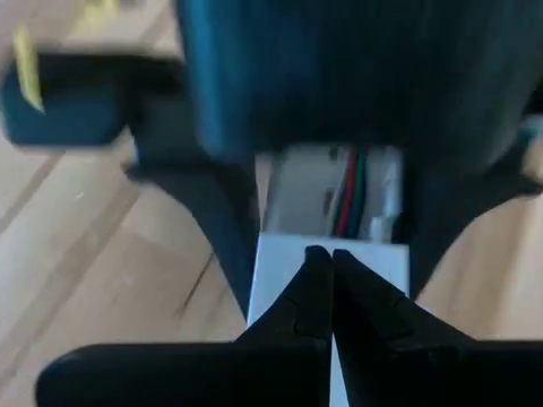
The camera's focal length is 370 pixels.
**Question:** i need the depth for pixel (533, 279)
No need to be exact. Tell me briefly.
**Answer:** Pixel (533, 279) appears at a camera distance of 17 centimeters.

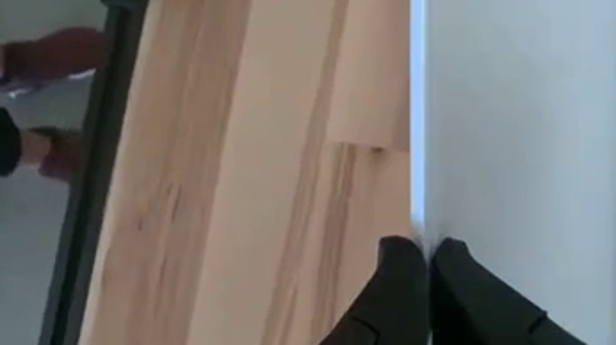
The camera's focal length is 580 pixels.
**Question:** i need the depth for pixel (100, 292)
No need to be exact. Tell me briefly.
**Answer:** Pixel (100, 292) appears at a camera distance of 27 centimeters.

